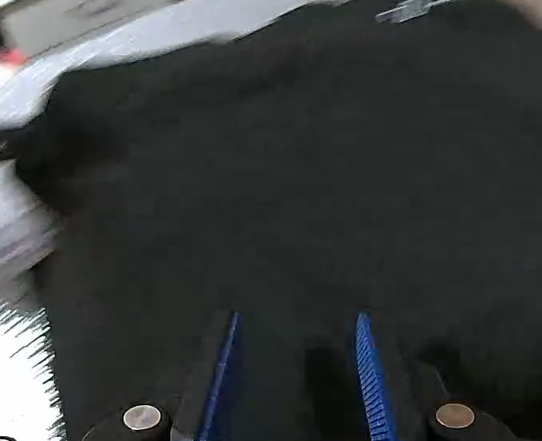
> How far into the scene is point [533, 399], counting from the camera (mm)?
140 millimetres
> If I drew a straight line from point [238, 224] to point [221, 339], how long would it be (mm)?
112 millimetres
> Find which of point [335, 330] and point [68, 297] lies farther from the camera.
point [68, 297]
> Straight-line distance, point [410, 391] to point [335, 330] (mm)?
68 millimetres
